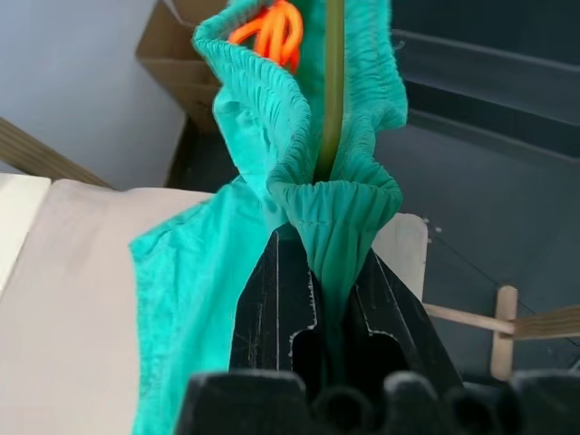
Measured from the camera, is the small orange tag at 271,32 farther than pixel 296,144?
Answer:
yes
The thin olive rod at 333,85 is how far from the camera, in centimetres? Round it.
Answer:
10 cm from the camera.
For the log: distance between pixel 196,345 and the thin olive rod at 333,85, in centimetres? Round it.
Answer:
My estimate is 25 cm.
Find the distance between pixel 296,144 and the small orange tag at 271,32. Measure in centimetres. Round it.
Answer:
7 cm
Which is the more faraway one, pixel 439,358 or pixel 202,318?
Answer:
That's pixel 202,318.
